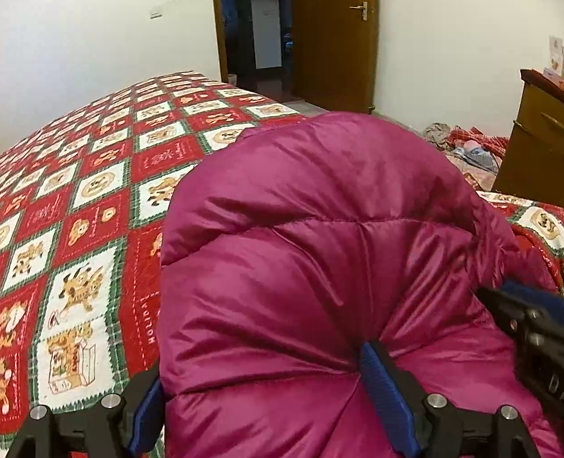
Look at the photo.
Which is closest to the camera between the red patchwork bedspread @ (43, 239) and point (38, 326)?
Point (38, 326)

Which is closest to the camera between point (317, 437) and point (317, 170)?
Point (317, 437)

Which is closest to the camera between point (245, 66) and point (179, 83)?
Point (179, 83)

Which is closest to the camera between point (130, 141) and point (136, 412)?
Point (136, 412)

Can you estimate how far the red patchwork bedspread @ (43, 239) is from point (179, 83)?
Approx. 715 millimetres

